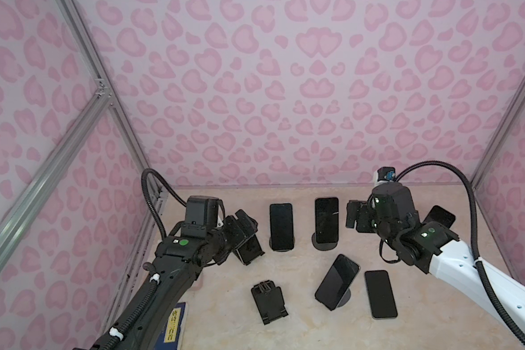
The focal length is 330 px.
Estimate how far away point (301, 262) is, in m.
1.029
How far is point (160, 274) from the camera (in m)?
0.525
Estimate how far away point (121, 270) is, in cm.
104.7
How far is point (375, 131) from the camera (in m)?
1.096
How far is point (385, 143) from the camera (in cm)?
113.3
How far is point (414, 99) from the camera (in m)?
1.011
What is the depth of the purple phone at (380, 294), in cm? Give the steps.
Edges: (375, 269), (385, 318)
Real span ≈ 14.3 cm
Span in the image = √((385 − 375)² + (318 − 269)²) = 50 px
Depth = focal length × real span ÷ span in the image = 330 × 14.3 ÷ 50 = 94.4 cm
